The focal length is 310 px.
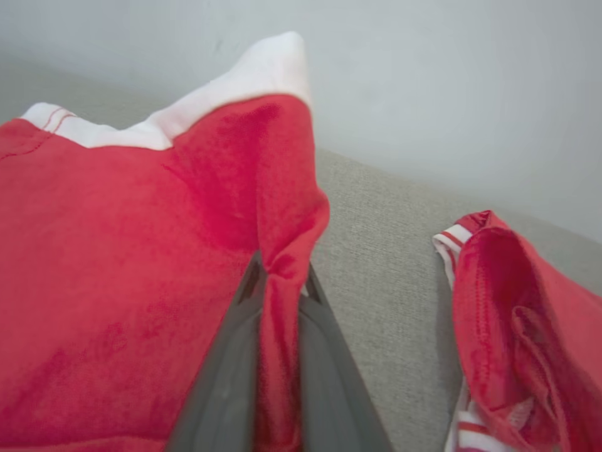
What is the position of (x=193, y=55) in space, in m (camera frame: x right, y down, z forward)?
(-0.122, -0.193, 0.343)

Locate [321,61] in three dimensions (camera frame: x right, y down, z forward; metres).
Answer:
(0.021, -0.176, 0.329)

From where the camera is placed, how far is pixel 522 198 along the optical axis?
41.5 centimetres

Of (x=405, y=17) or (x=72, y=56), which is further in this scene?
(x=72, y=56)

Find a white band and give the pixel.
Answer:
[165, 125]

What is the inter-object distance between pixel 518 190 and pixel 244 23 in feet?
1.277

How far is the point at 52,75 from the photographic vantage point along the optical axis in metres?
0.252

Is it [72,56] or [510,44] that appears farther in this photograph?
[72,56]

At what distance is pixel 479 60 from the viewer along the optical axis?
30.5cm

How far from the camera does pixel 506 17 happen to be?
0.276 meters

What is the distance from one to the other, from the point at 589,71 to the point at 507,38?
3.56 inches

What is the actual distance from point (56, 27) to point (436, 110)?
0.451m

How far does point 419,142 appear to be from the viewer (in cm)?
38.2

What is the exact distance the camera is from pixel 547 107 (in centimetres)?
32.7

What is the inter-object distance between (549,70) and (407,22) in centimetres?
14.8

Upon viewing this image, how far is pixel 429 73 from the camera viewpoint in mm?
321

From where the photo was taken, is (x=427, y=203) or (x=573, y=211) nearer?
(x=427, y=203)

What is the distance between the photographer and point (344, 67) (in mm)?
330
